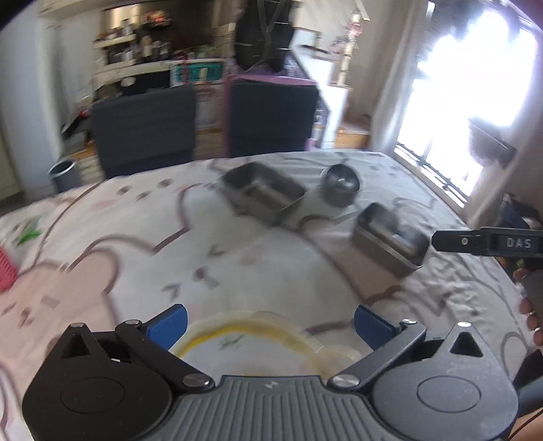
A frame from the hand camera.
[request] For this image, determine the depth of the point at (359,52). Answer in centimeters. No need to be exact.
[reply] 215
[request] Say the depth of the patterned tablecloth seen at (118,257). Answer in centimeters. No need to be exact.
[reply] 34
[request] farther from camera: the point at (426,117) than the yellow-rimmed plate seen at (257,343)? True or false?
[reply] True.
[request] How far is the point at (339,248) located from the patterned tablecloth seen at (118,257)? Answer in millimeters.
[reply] 354
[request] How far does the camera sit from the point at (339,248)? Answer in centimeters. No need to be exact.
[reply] 41
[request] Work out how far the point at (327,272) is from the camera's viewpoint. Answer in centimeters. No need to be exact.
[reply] 38
